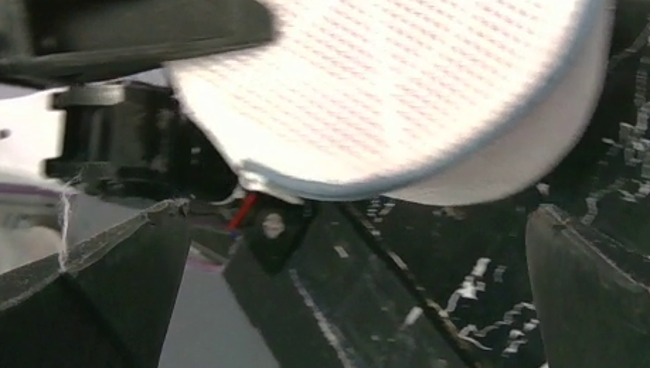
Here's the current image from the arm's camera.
Find the depth of point [275, 130]. I need it in mm. 213mm.
Which of point [460, 319] and point [143, 363] is the camera farther from? Point [460, 319].
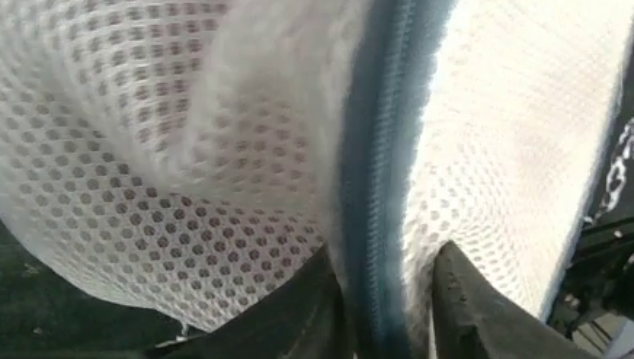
Find the depth of point [442, 39]. I need it in mm. 96mm.
Which of point [19, 271] and point [214, 333] is the camera farther from? Point [19, 271].
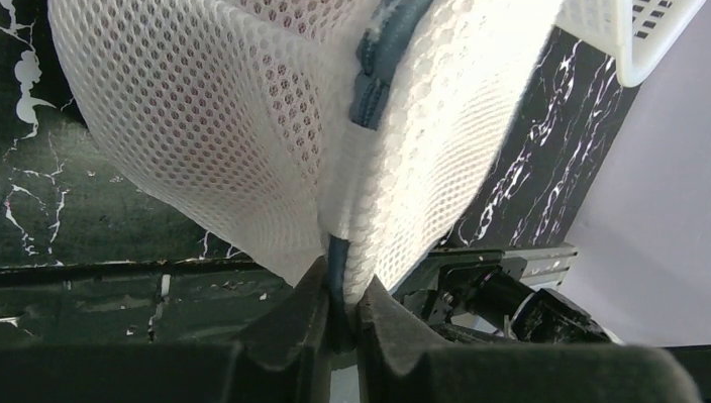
Find the depth of point [24, 204]. I need it in mm. 189mm.
Which of point [642, 52] and point [23, 75] is the camera farther from? Point [642, 52].
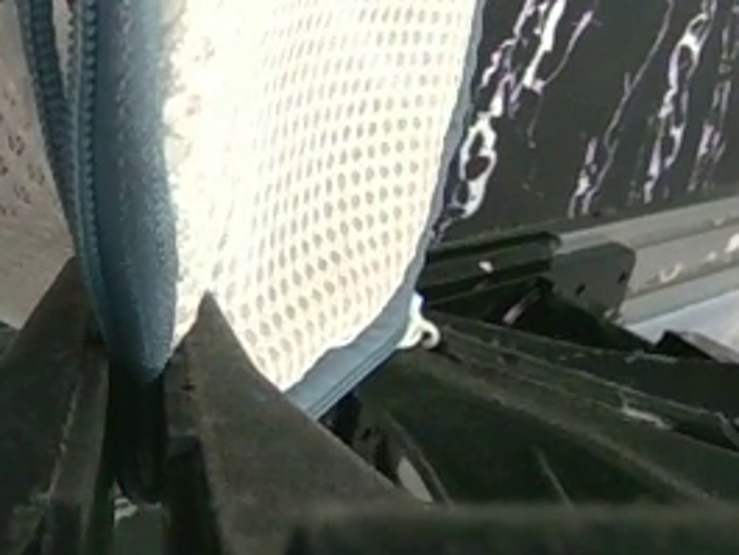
Find the depth of point [324, 202]. I need it in mm. 174mm.
Which of point [104, 182] and point [310, 495] is the camera farther from? Point [104, 182].
